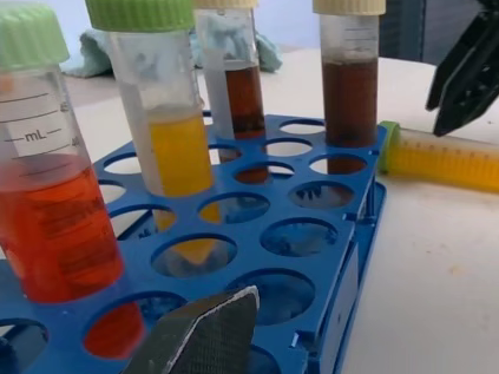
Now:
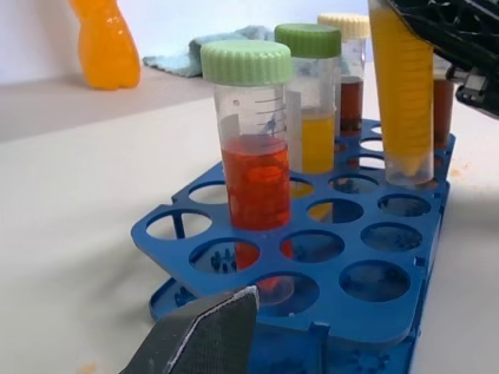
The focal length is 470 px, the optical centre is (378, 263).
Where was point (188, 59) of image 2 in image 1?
[82, 57]
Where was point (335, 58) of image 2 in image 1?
[182, 30]
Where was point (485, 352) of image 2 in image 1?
out of view
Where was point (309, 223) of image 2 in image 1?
[152, 279]
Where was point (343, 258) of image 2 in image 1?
hidden
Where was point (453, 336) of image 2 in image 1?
out of view
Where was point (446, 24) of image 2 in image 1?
out of view
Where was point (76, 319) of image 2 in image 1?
out of view
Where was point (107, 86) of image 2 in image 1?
out of view
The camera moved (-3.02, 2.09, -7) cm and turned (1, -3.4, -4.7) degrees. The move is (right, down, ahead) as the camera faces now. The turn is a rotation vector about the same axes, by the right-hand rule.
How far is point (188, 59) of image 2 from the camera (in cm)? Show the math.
Match in image 1: (82, 57)
Lens distortion: small
With the camera's turn undone = (82, 57) rotated by (-1, 3.4, 4.7) degrees = (138, 52)
Parallax in x = 138 − 188 = -50 px
Pixels from centre = 138 − 378 = -240 px
Depth = (focal length × move right − pixels from centre × move ahead) ÷ parallax = (470 × (-3.02) − (-240) × (-7)) ÷ (-50) = (-1419.4 − 1680) ÷ (-50) = -3099.4 ÷ (-50) = 62.0 cm
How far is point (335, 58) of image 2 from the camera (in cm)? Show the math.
Match in image 1: (182, 30)
Lens distortion: small
With the camera's turn undone = (182, 30) rotated by (-1, 3.4, 4.7) degrees = (234, 31)
Parallax in x = 234 − 335 = -101 px
Pixels from centre = 234 − 378 = -144 px
Depth = (focal length × move right − pixels from centre × move ahead) ÷ parallax = (470 × (-3.02) − (-144) × (-7)) ÷ (-101) = (-1419.4 − 1008) ÷ (-101) = -2427.4 ÷ (-101) = 24.0 cm
